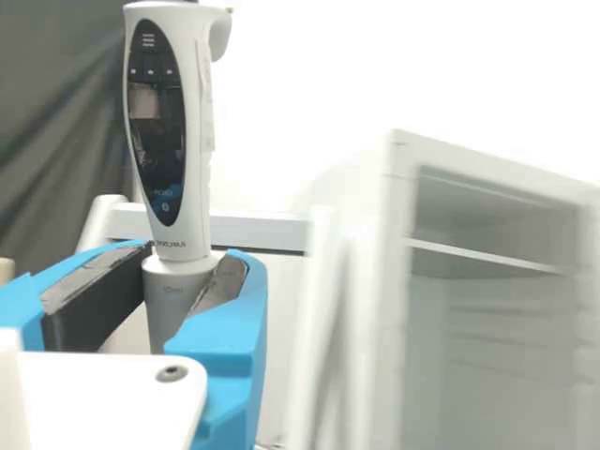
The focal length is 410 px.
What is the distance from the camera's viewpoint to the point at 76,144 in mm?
1259

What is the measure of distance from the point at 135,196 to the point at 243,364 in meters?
1.462

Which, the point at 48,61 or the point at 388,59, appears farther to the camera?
the point at 48,61

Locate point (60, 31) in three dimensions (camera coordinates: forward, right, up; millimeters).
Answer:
(1204, -709, 565)

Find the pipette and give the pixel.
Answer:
(192, 141)

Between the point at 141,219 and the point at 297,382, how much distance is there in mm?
274

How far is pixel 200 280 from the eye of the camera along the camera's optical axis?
0.126 meters

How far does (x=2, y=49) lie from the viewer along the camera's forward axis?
42.82 inches

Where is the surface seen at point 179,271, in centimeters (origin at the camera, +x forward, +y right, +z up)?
(12.4, -3.8, -1.4)

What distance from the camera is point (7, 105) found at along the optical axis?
43.35 inches

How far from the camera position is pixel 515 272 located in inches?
22.93

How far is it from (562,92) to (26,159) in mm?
1267

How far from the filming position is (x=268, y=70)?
1208mm

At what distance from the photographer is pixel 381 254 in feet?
1.409

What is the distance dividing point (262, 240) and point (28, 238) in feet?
3.245

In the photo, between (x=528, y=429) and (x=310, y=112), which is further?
(x=310, y=112)

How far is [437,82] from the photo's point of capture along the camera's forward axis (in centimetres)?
79.5

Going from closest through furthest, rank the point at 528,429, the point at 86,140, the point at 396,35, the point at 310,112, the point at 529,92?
the point at 528,429 < the point at 529,92 < the point at 396,35 < the point at 310,112 < the point at 86,140
